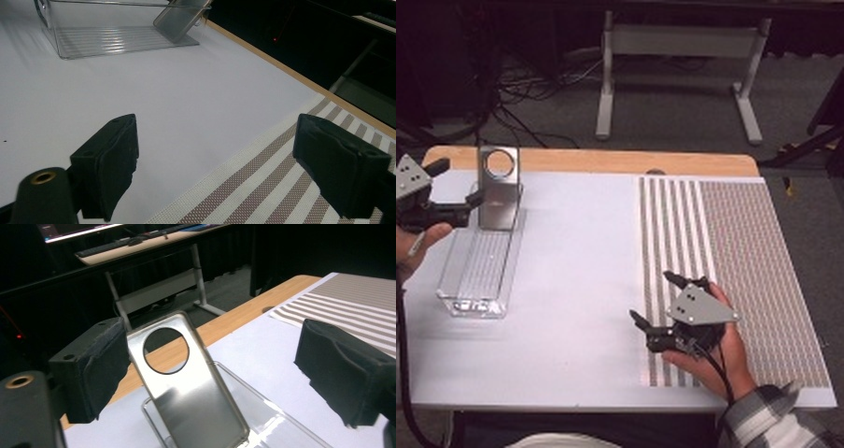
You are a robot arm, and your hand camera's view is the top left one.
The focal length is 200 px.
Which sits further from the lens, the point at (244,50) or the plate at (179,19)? The point at (244,50).
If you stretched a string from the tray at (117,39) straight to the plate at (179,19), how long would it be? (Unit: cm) Around 11.5 cm.
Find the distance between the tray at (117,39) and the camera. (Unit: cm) Around 33.2 cm.
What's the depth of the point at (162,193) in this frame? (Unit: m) Around 0.163 m.
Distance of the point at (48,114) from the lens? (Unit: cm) Around 19.2 cm.
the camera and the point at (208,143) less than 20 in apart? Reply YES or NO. YES.
